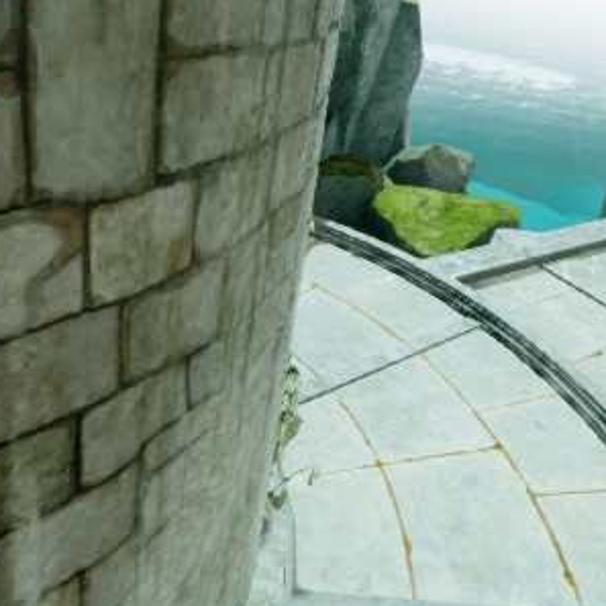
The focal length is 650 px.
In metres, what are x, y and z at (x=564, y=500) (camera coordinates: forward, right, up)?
(6.66, 2.64, -1.92)

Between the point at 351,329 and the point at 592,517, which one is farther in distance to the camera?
the point at 351,329

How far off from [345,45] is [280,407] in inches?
378

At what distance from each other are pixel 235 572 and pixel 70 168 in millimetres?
3176

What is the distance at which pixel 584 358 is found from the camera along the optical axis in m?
8.99

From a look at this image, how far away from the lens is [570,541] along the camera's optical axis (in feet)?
20.5

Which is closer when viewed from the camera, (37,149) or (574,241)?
(37,149)

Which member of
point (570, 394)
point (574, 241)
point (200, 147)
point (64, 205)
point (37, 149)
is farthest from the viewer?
point (574, 241)

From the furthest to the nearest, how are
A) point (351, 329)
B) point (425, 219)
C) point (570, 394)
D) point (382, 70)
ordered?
point (382, 70) > point (425, 219) > point (351, 329) > point (570, 394)

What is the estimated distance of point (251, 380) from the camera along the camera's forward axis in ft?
11.1

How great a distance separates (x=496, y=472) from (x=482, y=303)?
308 centimetres

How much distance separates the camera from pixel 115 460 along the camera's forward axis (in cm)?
259

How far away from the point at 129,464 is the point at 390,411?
512 centimetres

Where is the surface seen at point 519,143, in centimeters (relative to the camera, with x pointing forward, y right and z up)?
(6804, 2387, 1767)

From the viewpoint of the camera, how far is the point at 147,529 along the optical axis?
118 inches

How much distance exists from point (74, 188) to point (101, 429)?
93cm

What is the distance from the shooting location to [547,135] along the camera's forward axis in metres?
71.4

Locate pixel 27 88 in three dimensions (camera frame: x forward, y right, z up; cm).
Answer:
(166, -69, 55)

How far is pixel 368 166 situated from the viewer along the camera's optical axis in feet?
44.7

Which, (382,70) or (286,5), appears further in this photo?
(382,70)

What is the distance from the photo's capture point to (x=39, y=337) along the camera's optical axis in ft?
6.82

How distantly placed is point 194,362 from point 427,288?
7.44 m

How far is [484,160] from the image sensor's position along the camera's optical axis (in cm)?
4643
